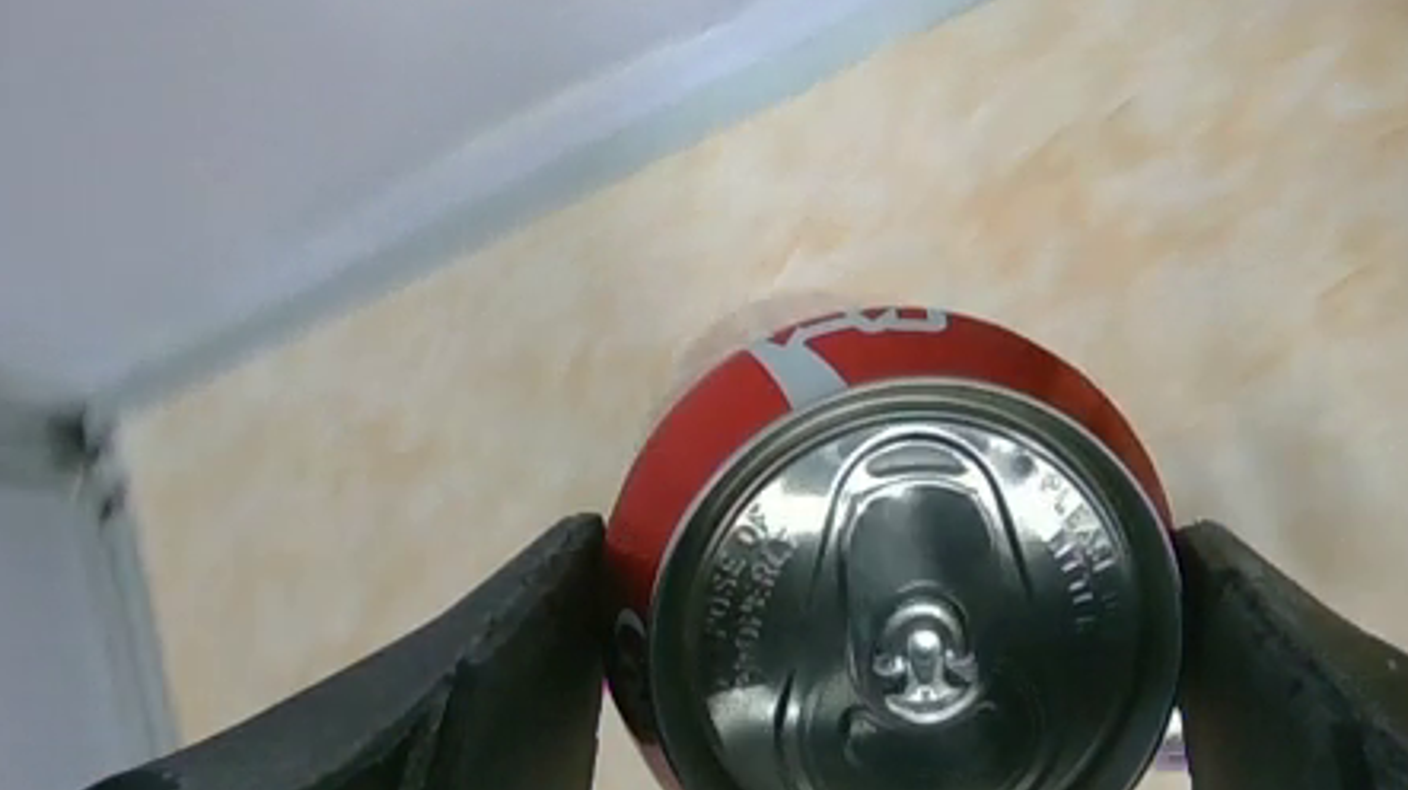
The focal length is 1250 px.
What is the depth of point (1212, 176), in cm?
47.3
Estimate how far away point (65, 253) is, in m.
0.508
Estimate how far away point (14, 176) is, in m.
0.458
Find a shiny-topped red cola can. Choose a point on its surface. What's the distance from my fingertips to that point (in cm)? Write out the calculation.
Where the fingertips would meet: at (900, 550), depth ≈ 14.9 cm
Shiny-topped red cola can: at (893, 660), depth ≈ 12.5 cm
Ahead = object depth - fingertip depth = 12.5 - 14.9 = -2.4 cm
Right of the fingertips ≈ -0.1 cm
Down from the fingertips ≈ 0.8 cm
Straight-line distance = √(ahead² + right² + down²) = √((-2.4)² + (-0.1)² + 0.8²) = 2.5 cm
